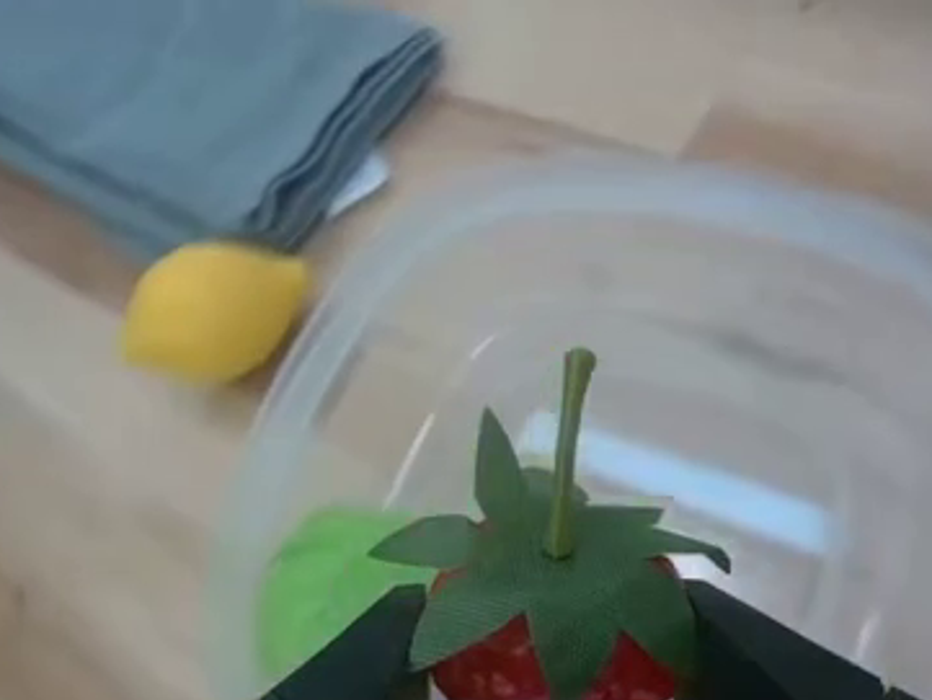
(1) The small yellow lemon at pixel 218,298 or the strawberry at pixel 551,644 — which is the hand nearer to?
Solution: The strawberry.
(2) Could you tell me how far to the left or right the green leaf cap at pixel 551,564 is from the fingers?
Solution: 0.1 cm to the left.
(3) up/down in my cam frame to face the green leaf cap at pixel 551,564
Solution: Up.
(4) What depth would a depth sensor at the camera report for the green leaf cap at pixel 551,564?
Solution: 9.8 cm.
